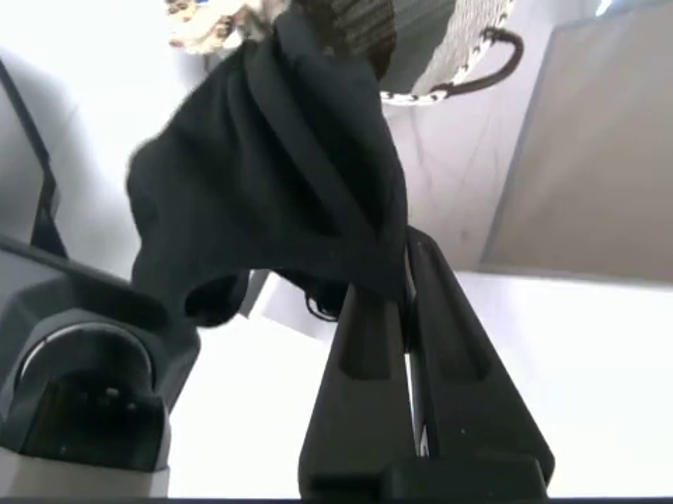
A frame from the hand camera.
Input: quick check: pixel (461, 198) or pixel (68, 46) closer to cam? Answer in a sentence.
Output: Of the two, pixel (461, 198) and pixel (68, 46), the one nearest the camera is pixel (68, 46).
Input: Is it pixel (544, 132) or pixel (80, 130) that's closer to the camera? Answer in a sentence.
Output: In the depth comparison of pixel (544, 132) and pixel (80, 130), the closer one is pixel (80, 130).
Input: What's nearer the camera in this picture, pixel (562, 91) or pixel (654, 51)? Answer in a sentence.
Output: Between pixel (562, 91) and pixel (654, 51), the one more in the foreground is pixel (654, 51).
Input: What's the depth to pixel (600, 60) (feet)? Roughly is fine. Answer in a sentence.
Output: Pixel (600, 60) appears at a camera distance of 4 feet.
